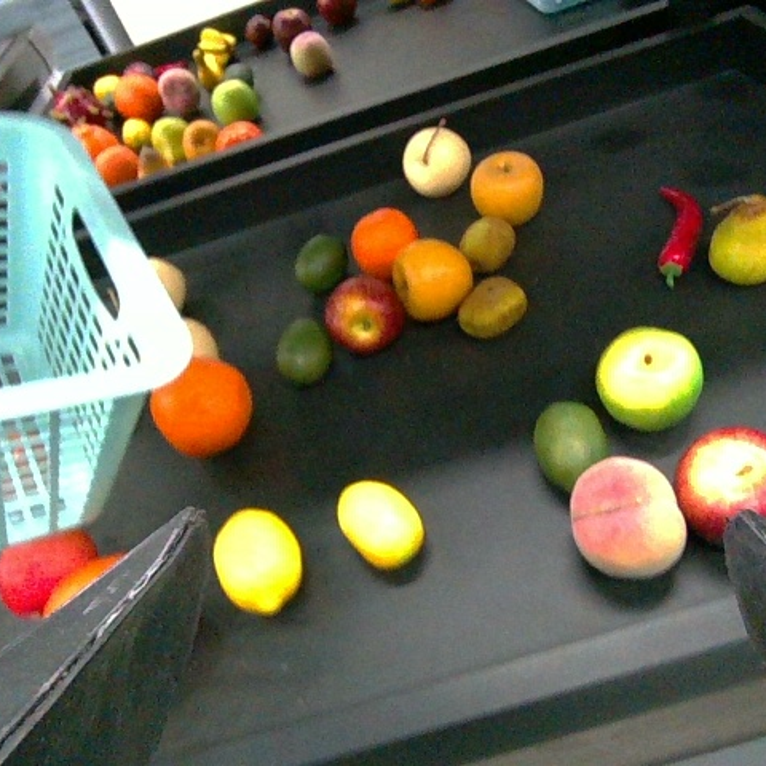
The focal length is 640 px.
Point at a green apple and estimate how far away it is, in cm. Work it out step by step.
Position in the image: (647, 377)
Edge pixels: (596, 379), (704, 379)
Size in the image = 704 - 596 = 108 px
Actual size ~ 8.2 cm
Depth = focal length * actual size / size in the image = 640 * 8.2 / 108 = 48.6 cm
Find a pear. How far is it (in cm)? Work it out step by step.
Position in the image: (749, 241)
Edge pixels: (752, 195), (752, 284)
Size in the image = 284 - 195 = 89 px
Actual size ~ 8.2 cm
Depth = focal length * actual size / size in the image = 640 * 8.2 / 89 = 59.0 cm
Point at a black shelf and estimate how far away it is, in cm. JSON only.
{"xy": [426, 669], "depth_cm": 45.4}
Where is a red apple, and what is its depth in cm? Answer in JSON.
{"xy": [739, 479], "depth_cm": 41.7}
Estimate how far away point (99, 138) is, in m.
1.196
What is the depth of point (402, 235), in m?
0.730
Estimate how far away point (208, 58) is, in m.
1.419
